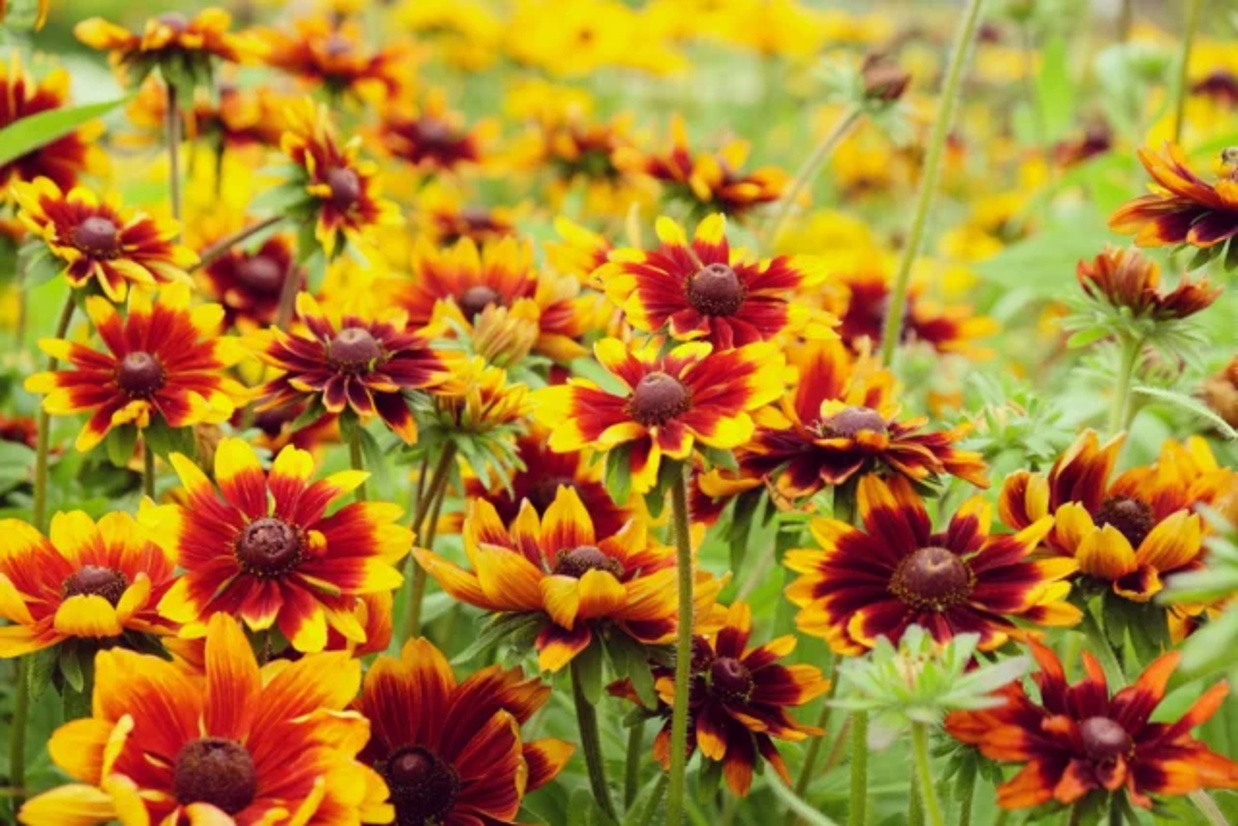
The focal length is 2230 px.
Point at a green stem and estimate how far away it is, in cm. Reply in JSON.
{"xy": [47, 424], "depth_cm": 68.5}
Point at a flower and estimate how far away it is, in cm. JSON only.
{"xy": [923, 573], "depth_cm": 55.8}
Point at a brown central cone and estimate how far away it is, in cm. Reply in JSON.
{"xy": [215, 774], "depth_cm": 50.5}
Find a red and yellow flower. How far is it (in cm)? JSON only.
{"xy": [565, 577], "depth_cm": 55.9}
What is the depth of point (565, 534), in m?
0.600
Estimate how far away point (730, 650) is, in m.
0.617
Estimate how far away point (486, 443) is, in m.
0.636
